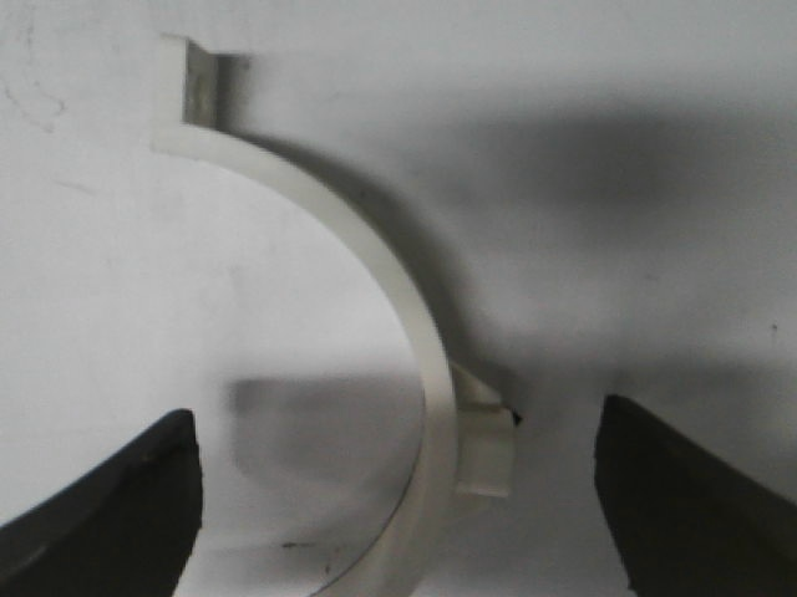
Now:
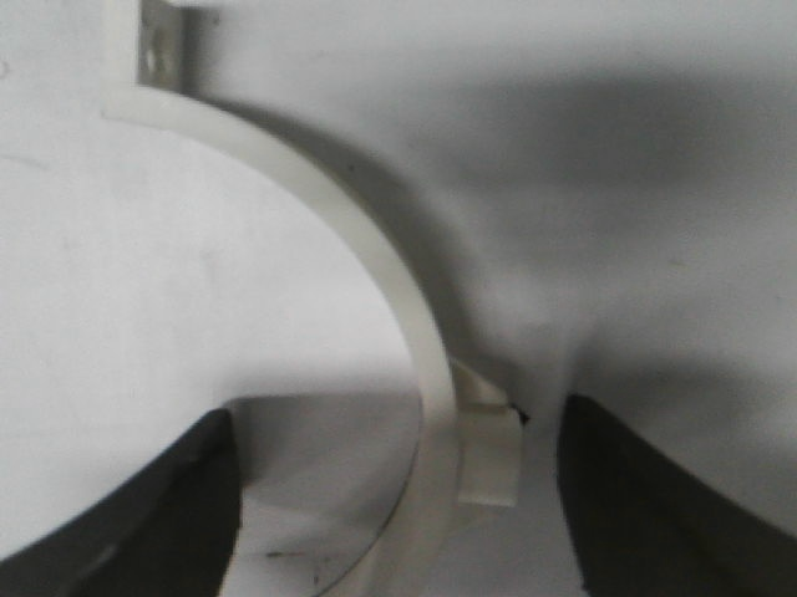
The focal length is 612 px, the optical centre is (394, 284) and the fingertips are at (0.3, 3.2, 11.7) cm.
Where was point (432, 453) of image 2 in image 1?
[435, 446]
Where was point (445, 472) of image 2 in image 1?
[446, 464]
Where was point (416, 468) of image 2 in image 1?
[420, 461]
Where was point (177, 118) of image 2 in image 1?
[212, 151]
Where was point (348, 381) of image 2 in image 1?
[356, 379]
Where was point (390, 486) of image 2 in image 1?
[397, 478]
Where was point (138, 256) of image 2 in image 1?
[173, 271]
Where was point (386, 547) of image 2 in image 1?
[392, 537]
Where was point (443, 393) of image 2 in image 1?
[444, 391]
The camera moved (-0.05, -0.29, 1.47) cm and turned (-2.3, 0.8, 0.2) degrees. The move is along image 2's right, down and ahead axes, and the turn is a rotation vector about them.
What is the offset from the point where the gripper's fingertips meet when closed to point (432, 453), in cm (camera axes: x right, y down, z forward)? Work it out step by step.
Match in image 1: (435, 446)
Lens distortion: small
Without the rotation = (435, 446) rotated by (2.3, -0.8, -0.2) degrees = (427, 420)
Shift in y = 420 − 453 = -33 px
Pixels from centre = 420 − 284 = 136 px
Depth = (focal length × move down − pixels from centre × move ahead) ÷ shift = (612 × (-0.29) − 136 × 1.47) ÷ (-33) = (-177.48 − 199.92) ÷ (-33) = -377.4 ÷ (-33) = 11.4 cm
Right of the camera = (x − centre x) × depth ÷ focal length = (432 − 394) × 11.4 ÷ 612 = 0.7 cm
Down from the camera = (y − centre y) × depth ÷ focal length = (453 − 284) × 11.4 ÷ 612 = 3.1 cm
Offset = (right, down, depth) − fingertips = (0.7, 3.1, 11.4) − (0.3, 3.2, 11.7) = (0.4, -0.1, -0.3) cm
Between the fingers? yes
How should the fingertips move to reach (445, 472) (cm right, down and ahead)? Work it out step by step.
Match in image 1: (446, 464)
Lens distortion: small
Without the rotation = (446, 464) rotated by (2.3, -0.8, -0.2) degrees = (437, 437)
Shift in y = 437 − 472 = -35 px
Pixels from centre = 437 − 284 = 153 px
Depth = (focal length × move down − pixels from centre × move ahead) ÷ shift = (612 × (-0.29) − 153 × 1.47) ÷ (-35) = (-177.48 − 224.91) ÷ (-35) = -402.39 ÷ (-35) = 11.5 cm
Right of the camera = (x − centre x) × depth ÷ focal length = (445 − 394) × 11.5 ÷ 612 = 1.0 cm
Down from the camera = (y − centre y) × depth ÷ focal length = (472 − 284) × 11.5 ÷ 612 = 3.5 cm
Offset = (right, down, depth) − fingertips = (1.0, 3.5, 11.5) − (0.3, 3.2, 11.7) = (0.7, 0.3, -0.2) cm
Between the fingers? yes
